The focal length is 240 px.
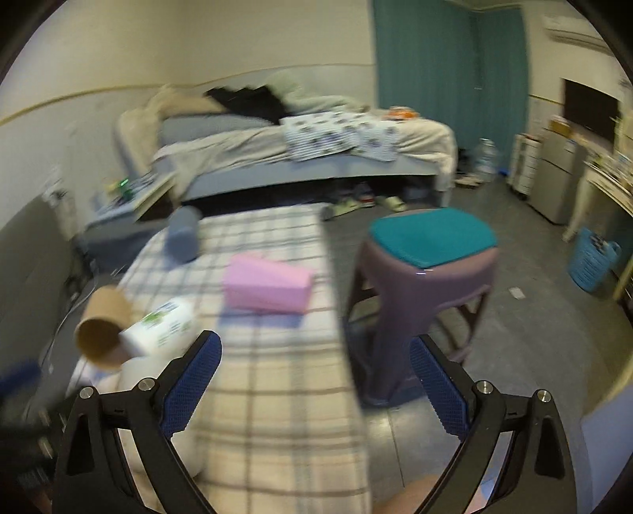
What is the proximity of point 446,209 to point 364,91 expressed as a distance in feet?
8.275

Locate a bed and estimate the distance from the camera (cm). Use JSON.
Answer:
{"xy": [277, 173], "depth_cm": 134.8}

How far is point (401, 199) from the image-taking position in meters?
1.655

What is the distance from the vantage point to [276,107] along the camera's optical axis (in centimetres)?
137.3

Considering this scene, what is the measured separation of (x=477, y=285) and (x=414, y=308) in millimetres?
155

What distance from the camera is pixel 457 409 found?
6.0 centimetres

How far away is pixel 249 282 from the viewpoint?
263 mm

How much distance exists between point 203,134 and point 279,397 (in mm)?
1614

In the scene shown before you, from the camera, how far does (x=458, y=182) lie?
6.338 feet

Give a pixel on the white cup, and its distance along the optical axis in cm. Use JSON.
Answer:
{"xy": [163, 326], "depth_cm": 21.1}

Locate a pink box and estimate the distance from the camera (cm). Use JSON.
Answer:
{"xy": [266, 284], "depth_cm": 26.2}

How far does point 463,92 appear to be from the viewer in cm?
219.4

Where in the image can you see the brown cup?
(103, 326)

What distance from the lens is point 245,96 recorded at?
4.320 feet

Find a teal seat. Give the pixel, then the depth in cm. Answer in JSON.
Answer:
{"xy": [427, 253], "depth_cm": 43.7}

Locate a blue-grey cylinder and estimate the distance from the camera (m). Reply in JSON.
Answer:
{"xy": [182, 239], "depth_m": 0.366}

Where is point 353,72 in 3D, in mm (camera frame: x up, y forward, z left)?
(2185, 2108, -422)

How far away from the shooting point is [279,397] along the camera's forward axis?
0.208 metres

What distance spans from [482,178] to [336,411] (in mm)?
2781

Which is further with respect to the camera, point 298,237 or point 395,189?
point 395,189

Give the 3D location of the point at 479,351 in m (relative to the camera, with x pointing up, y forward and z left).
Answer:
(-0.319, 0.716, -0.606)

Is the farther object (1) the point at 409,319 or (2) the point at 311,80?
(2) the point at 311,80
